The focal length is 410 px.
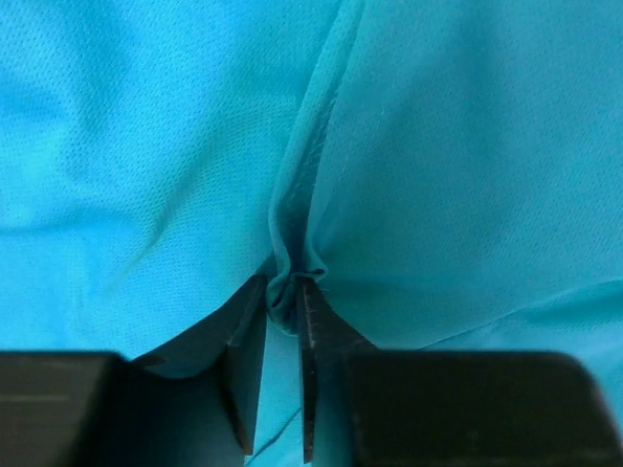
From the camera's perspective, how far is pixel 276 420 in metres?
0.18

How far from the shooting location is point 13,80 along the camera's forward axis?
116 mm

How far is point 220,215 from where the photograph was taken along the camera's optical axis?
13.6cm

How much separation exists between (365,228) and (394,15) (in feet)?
0.20

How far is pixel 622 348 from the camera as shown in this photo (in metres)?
0.15

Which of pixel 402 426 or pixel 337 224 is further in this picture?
pixel 337 224

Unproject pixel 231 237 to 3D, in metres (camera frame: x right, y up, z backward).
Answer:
(-0.027, -0.001, -0.140)

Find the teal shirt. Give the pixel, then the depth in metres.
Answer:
(284, 283), 0.143 metres

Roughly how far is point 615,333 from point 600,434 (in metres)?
0.15

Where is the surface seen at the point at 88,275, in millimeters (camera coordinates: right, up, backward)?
(-84, -16, -150)

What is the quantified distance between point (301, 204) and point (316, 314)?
0.134 ft

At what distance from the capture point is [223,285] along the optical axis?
0.15 metres

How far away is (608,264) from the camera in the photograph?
13.6 centimetres

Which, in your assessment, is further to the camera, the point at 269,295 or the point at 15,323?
the point at 15,323

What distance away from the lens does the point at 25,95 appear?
0.388 ft

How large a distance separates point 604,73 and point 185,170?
12.1cm

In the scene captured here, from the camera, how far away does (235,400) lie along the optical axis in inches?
3.57

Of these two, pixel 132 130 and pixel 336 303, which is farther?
pixel 336 303
